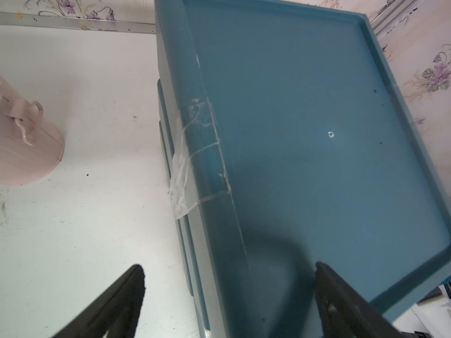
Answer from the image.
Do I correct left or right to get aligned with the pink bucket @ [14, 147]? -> left
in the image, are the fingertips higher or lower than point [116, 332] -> higher
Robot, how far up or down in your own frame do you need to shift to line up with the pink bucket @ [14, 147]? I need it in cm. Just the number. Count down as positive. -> -2
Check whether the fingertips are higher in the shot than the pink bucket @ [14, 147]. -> no
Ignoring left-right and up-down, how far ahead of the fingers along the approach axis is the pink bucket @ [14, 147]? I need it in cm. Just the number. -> 12
